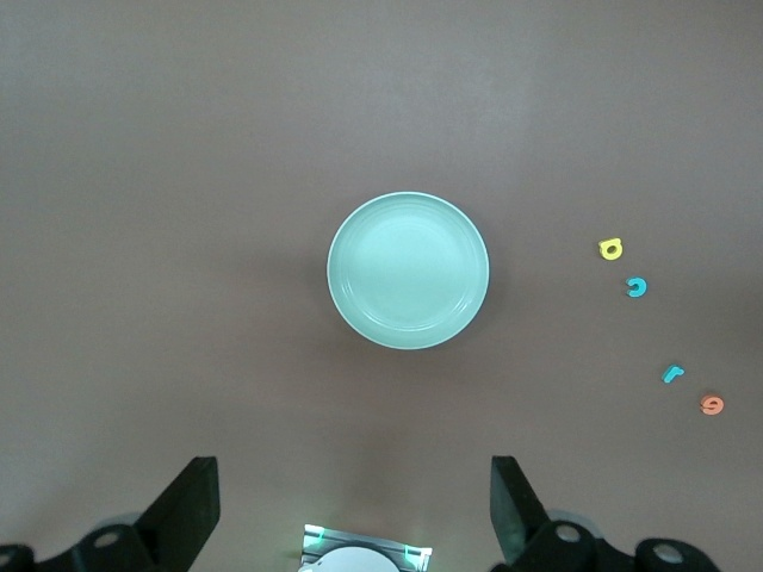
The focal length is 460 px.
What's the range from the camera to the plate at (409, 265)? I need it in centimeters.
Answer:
58.5
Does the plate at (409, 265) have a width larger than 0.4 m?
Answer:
nope
